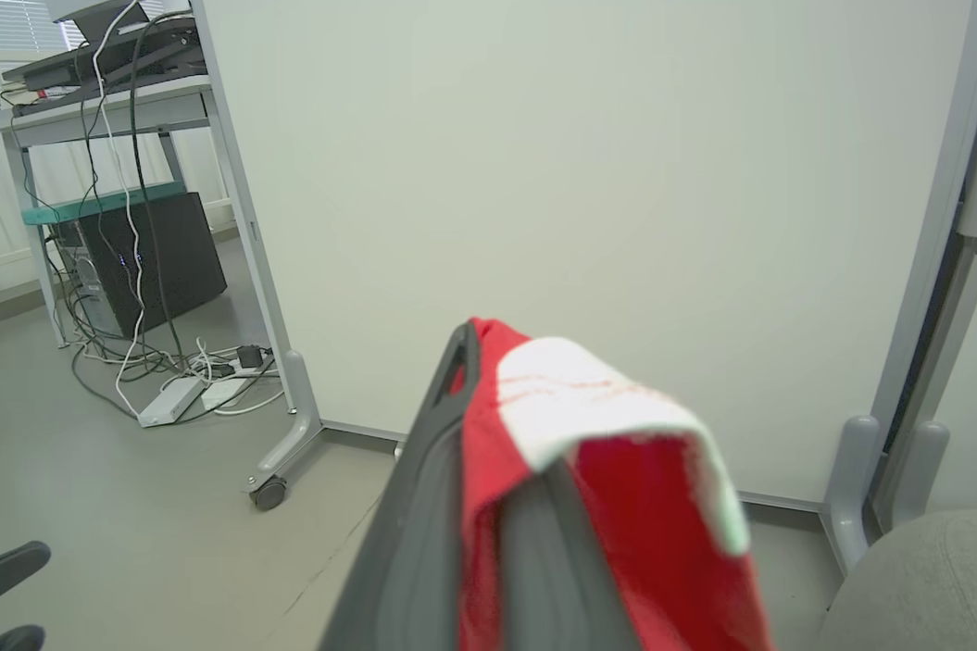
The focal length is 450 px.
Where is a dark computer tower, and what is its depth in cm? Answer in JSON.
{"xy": [95, 237], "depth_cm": 141.7}
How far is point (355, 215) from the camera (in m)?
0.727
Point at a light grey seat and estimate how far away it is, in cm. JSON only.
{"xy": [964, 582], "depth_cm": 28.7}
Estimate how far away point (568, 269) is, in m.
0.645
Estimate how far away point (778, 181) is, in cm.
51.5
